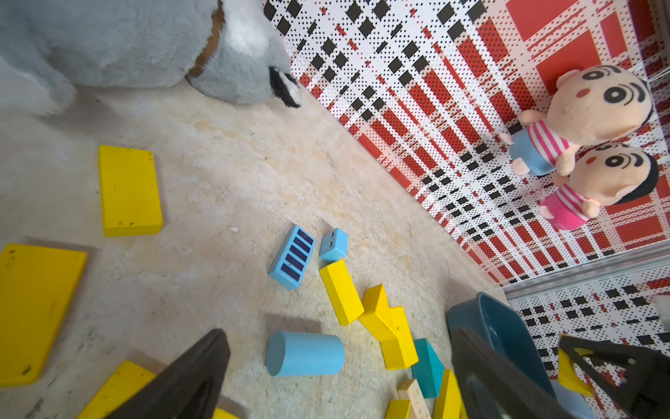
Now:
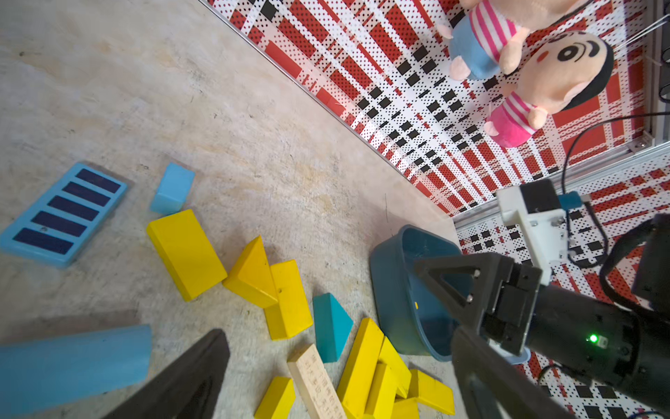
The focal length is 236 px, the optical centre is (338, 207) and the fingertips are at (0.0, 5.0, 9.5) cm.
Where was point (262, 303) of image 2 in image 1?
[382, 337]
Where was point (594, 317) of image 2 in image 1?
out of view
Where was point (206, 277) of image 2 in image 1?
[355, 309]
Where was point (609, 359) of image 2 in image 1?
out of view
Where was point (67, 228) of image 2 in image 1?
[297, 265]
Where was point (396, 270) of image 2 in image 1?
[477, 331]
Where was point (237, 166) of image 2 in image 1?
[356, 229]
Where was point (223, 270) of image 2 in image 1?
[361, 306]
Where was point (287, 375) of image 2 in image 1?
[398, 402]
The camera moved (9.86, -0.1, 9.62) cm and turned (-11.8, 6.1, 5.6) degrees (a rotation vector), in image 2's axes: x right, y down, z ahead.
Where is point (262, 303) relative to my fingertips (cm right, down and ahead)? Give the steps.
Same point in image 1: (382, 337)
Lens distortion: small
Corrected for the turn = (382, 337) rotated by (11.8, -6.1, -5.6) degrees = (363, 275)
Shift in x = 363 - 262 = 101 px
Pixels from centre = 363 - 338 = 25 px
Depth = (focal length * move right - pixels from centre * move ahead) / shift = (236 * 9.86 - 25 * 9.62) / 101 = (2326.96 - 240.5) / 101 = 2086.46 / 101 = 20.7 cm
Right of the camera: about -6.7 cm
Down from the camera: about 8.0 cm
From the fingertips = (right, down, depth) - fingertips = (-6.7, 8.0, 20.7) - (0.0, 5.0, 9.5) = (-6.7, 3.0, 11.2) cm
Between the fingers? no
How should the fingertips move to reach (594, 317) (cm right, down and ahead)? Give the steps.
Same point in image 1: out of view, so can't triangulate
Estimated depth: about 17.2 cm
Right of the camera: about 18.7 cm
Down from the camera: about 7.6 cm
From the fingertips = (right, down, depth) - fingertips = (18.7, 7.6, 17.2) - (0.0, 5.0, 9.5) = (18.7, 2.6, 7.7) cm
Between the fingers? no
